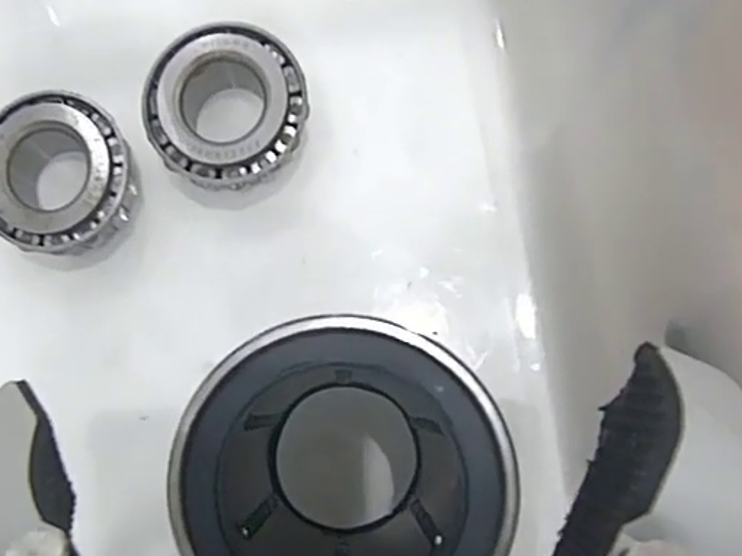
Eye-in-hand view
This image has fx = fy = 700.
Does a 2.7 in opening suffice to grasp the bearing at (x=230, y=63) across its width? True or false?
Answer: true
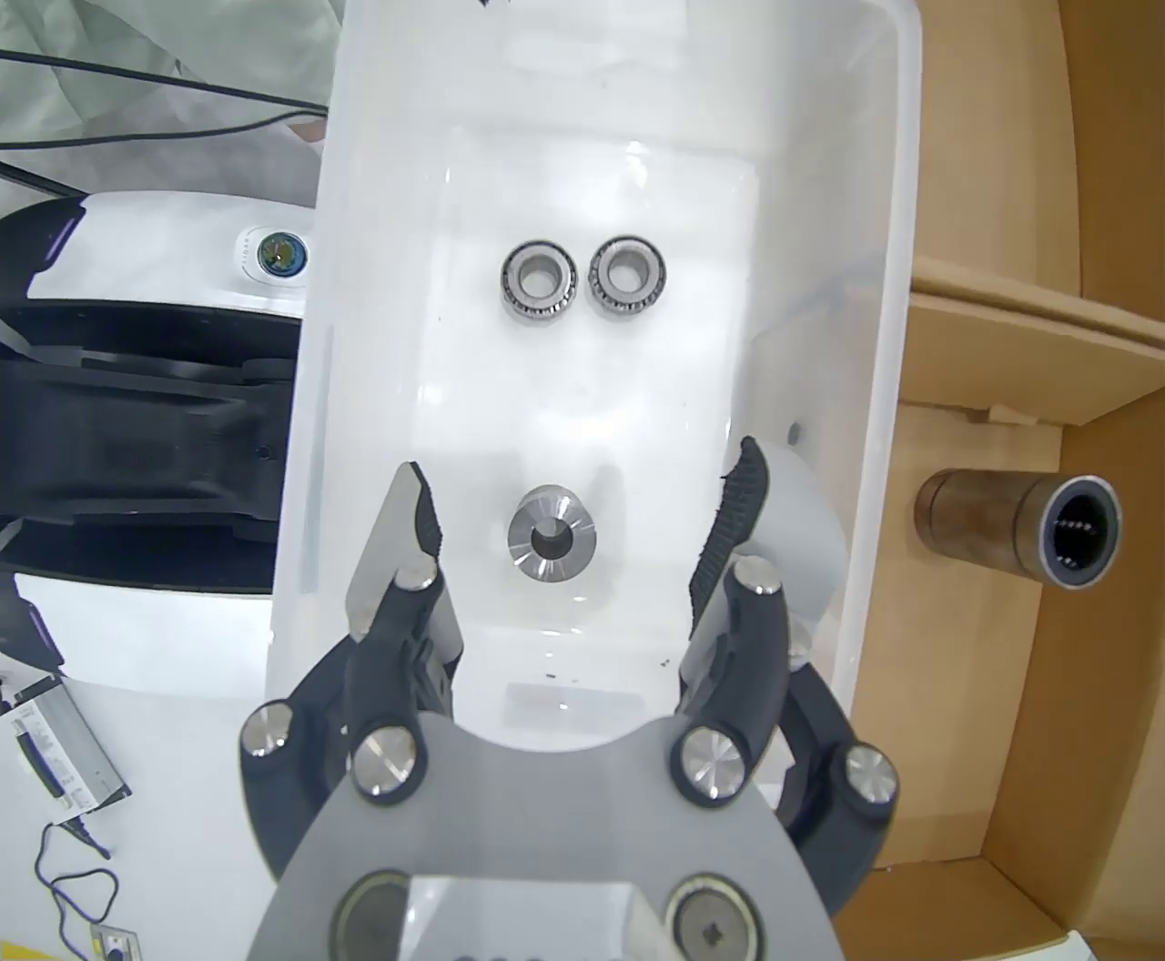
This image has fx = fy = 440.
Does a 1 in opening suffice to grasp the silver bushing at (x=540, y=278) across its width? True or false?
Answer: false
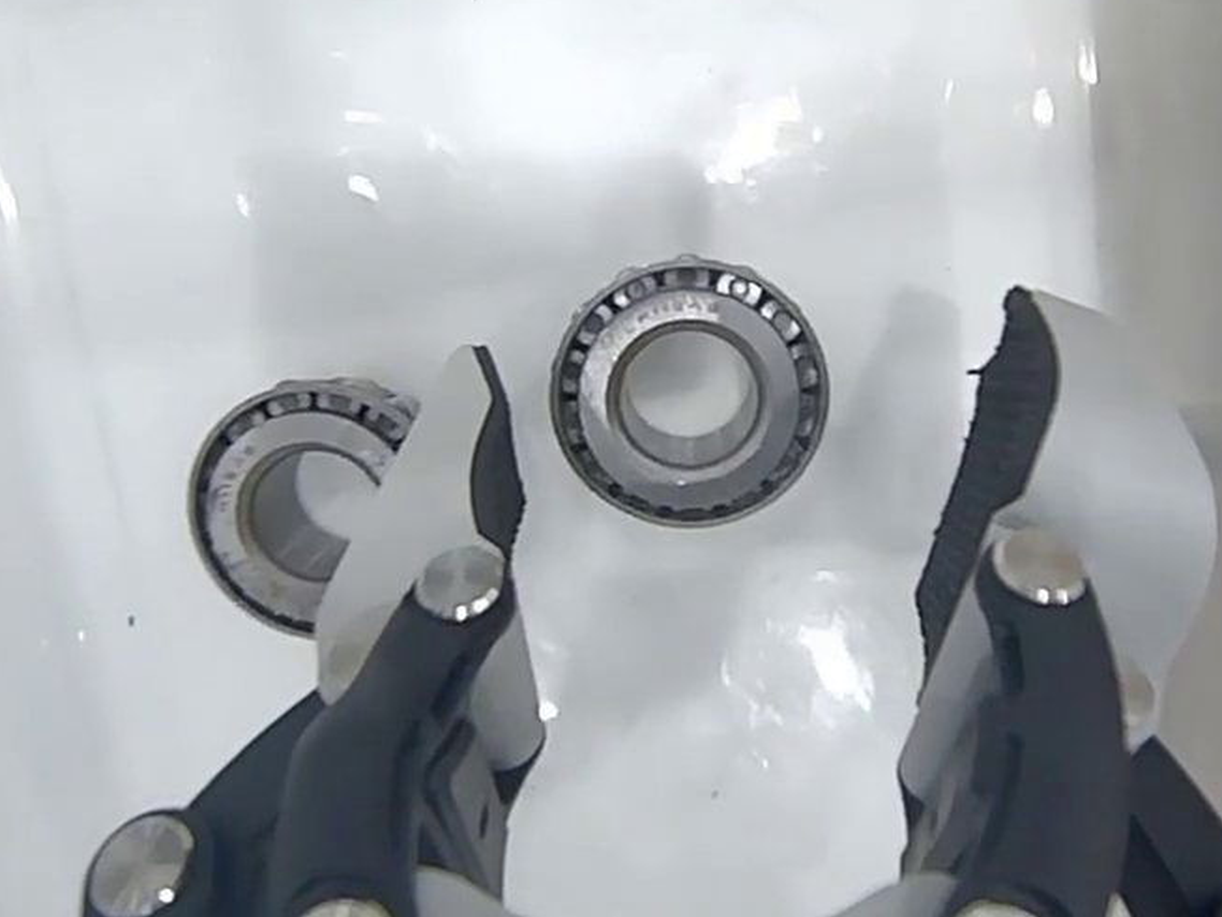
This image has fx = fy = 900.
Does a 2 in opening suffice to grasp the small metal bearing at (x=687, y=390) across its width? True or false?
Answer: true
